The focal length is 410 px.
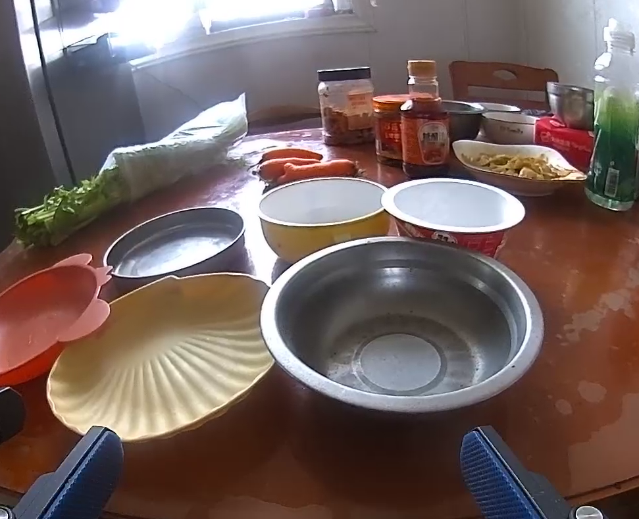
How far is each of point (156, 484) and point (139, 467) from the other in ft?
0.05

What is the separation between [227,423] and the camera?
19.8cm

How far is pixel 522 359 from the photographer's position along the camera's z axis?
16.0cm

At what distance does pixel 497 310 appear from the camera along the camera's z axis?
22.0cm

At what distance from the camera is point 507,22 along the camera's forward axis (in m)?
1.30

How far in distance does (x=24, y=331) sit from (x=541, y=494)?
14.48 inches

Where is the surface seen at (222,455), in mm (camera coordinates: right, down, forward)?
(-48, 96, 180)

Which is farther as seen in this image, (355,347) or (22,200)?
(22,200)

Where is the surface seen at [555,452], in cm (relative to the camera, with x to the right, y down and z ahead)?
(11.9, 9.0, 15.9)

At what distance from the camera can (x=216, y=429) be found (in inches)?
7.63

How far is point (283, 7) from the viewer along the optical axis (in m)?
1.37

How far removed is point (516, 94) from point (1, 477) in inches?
62.53

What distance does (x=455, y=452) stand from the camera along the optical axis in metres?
0.17

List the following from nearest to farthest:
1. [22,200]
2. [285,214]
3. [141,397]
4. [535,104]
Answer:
[141,397]
[285,214]
[22,200]
[535,104]

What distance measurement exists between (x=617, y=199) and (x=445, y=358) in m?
0.36

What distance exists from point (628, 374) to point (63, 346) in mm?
361

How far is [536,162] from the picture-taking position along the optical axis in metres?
0.49

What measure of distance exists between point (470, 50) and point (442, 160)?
1209 mm

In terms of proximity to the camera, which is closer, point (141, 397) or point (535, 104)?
point (141, 397)

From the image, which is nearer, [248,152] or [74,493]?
[74,493]

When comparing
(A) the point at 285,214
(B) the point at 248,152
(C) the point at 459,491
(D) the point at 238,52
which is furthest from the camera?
(D) the point at 238,52

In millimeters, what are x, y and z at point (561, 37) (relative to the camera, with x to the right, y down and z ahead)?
(843, -802, 1077)

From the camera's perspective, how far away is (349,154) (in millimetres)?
643
